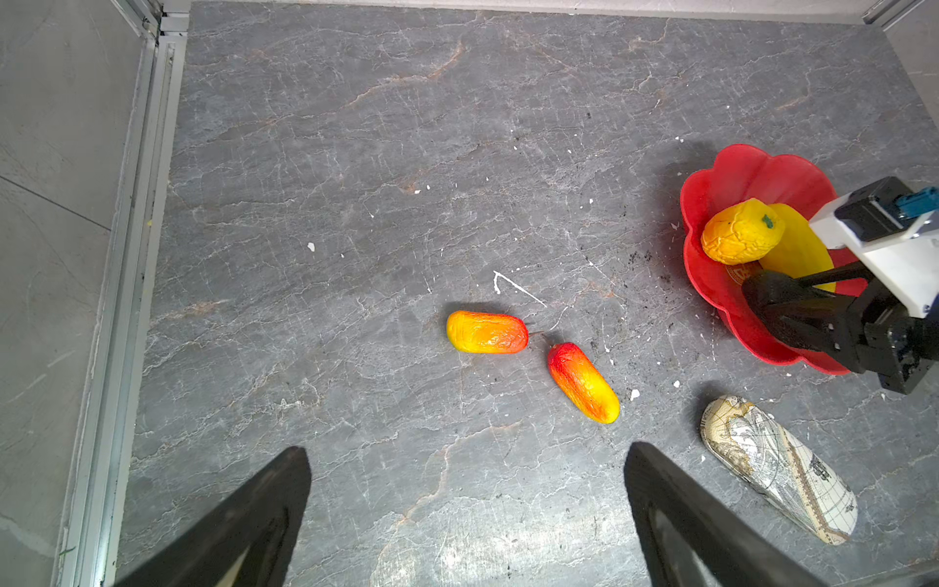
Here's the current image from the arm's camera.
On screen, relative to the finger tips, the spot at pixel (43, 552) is lower.
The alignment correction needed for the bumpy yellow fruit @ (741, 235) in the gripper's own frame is 29 cm to the right and 3 cm down.
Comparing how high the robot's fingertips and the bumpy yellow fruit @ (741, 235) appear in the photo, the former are lower.
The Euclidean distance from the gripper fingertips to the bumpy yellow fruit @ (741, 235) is 40 cm.
